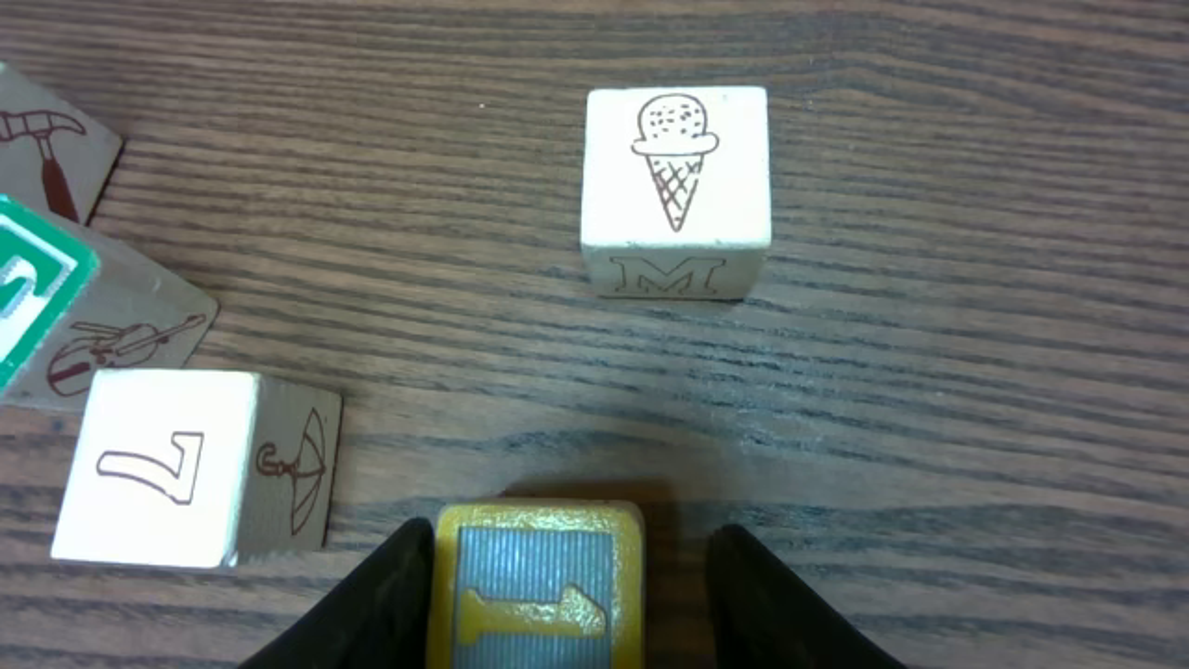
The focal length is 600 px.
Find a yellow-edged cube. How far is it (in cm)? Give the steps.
Location: (539, 580)
Endpoints: (433, 584), (643, 584)
Span in the image = 643 - 433 = 210 px
True span ≈ 2.9 cm
Depth = focal length · true span / span in the image = 600 · 2.9 / 210 = 8.3 cm
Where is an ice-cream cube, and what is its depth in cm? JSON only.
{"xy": [677, 168], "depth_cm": 9.7}
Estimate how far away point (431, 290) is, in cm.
13.0
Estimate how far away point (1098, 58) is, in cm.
12.8
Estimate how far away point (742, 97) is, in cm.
9.9
